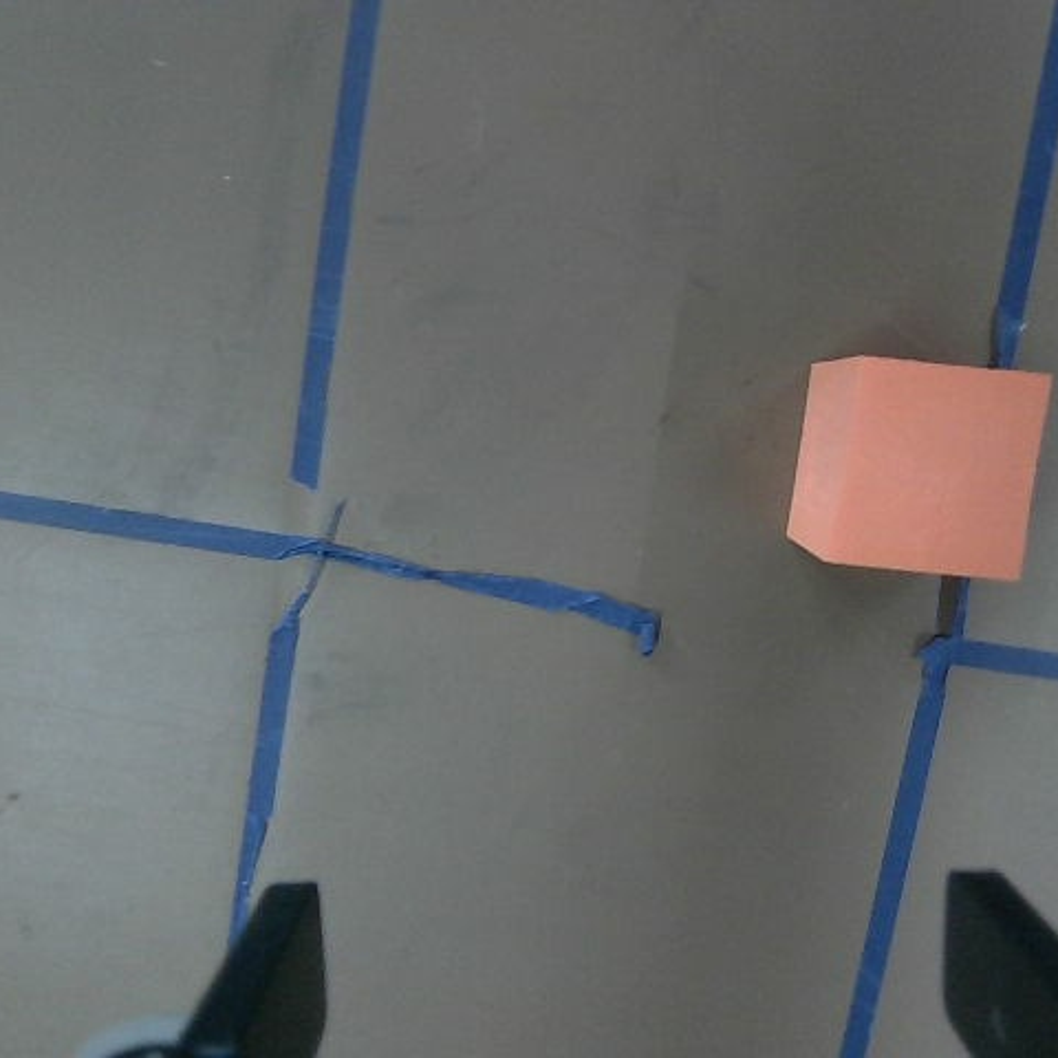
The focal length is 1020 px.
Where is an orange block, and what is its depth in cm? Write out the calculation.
Location: (915, 468)
Edge pixels: (801, 455), (1031, 478)
Size in the image = sqrt((1031 - 801)^2 + (478 - 455)^2) = 231 px
Real size ≈ 7.4 cm
Distance = focal length * real size / size in the image = 1020 * 7.4 / 231 = 32.7 cm
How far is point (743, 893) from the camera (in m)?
0.39
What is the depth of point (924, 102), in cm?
34.9
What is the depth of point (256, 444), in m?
0.36
